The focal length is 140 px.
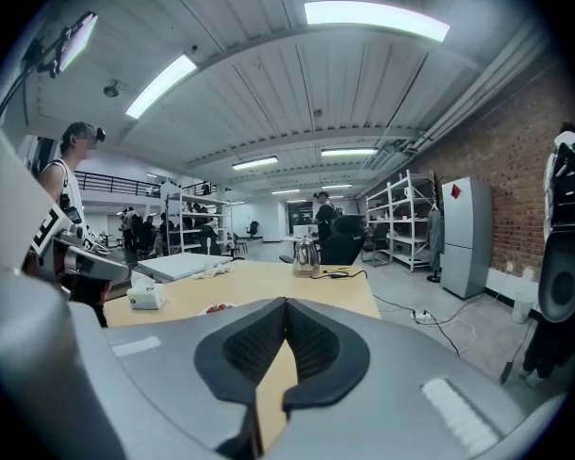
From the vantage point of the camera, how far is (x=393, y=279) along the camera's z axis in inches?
82.70

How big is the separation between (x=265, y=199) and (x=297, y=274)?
473.0 centimetres

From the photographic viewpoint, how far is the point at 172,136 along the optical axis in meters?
2.01

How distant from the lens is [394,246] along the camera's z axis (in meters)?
3.40

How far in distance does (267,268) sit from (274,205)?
4334mm

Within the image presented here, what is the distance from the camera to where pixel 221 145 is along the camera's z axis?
2714 mm

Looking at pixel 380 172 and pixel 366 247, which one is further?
pixel 380 172

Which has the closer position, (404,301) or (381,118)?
(404,301)

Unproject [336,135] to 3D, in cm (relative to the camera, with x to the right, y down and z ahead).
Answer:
(92.7, -181.5, 234.7)

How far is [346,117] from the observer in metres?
2.00

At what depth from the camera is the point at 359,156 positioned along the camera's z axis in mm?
3479

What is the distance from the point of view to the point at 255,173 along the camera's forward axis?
4.48 meters

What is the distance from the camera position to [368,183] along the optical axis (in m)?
4.46

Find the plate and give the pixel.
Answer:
(205,310)

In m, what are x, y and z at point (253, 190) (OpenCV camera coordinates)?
(-1.317, -1.498, 5.257)

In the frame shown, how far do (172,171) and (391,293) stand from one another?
540.6 centimetres

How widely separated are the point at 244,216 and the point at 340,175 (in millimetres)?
3860

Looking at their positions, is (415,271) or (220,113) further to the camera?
(415,271)
